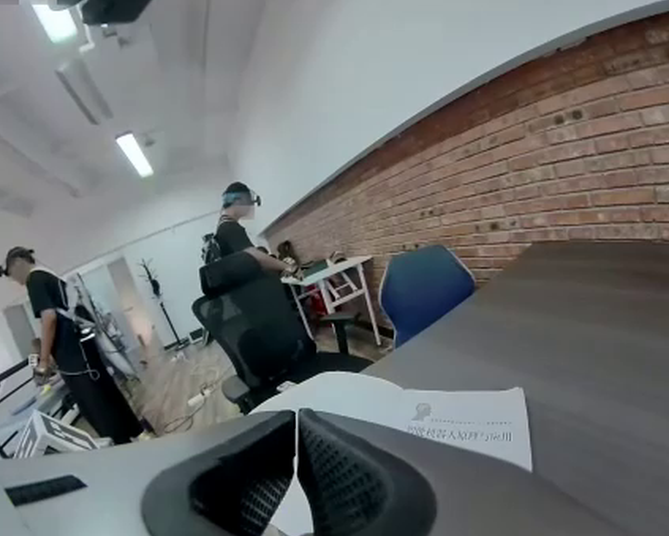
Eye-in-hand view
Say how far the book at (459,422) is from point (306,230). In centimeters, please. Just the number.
295.1
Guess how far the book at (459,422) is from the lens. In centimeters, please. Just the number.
27.5
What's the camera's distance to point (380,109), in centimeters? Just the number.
127.1
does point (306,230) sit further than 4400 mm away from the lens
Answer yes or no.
No.
